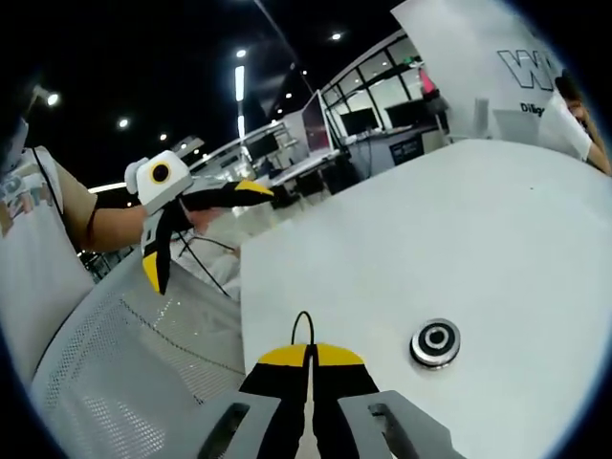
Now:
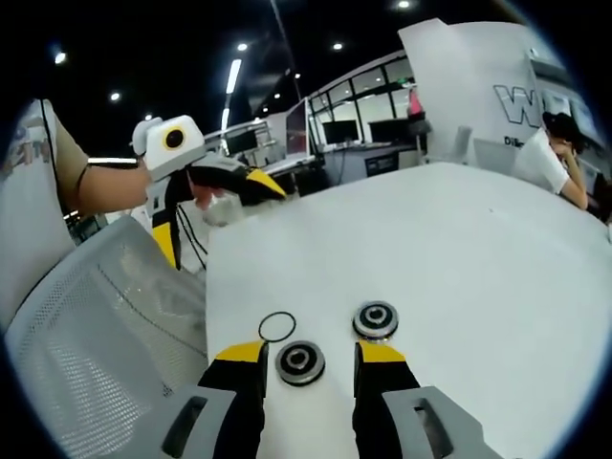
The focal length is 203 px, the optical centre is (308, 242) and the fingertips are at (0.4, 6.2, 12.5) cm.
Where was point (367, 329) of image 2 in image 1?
[427, 356]
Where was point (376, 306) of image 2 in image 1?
[436, 326]
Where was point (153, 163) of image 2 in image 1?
[145, 199]
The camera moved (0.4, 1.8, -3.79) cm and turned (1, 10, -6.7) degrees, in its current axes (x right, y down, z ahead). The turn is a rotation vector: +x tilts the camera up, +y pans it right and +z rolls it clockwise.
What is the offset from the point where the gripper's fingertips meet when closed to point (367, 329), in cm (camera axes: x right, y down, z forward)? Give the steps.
Same point in image 1: (427, 356)
Lens distortion: too large to triangulate
Estimated depth ≈ 16.4 cm
Right of the camera ≈ 5.3 cm
Down from the camera ≈ 7.8 cm
Offset = (right, down, depth) - fingertips = (5.3, 7.8, 16.4) - (0.4, 6.2, 12.5) = (4.9, 1.6, 3.9) cm
Between the fingers? no
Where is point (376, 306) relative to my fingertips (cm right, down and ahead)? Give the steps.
Same point in image 1: (436, 326)
Lens distortion: too large to triangulate
Estimated depth ≈ 18.4 cm
Right of the camera ≈ 6.7 cm
Down from the camera ≈ 6.3 cm
Offset = (right, down, depth) - fingertips = (6.7, 6.3, 18.4) - (0.4, 6.2, 12.5) = (6.3, 0.1, 5.9) cm
Between the fingers? no
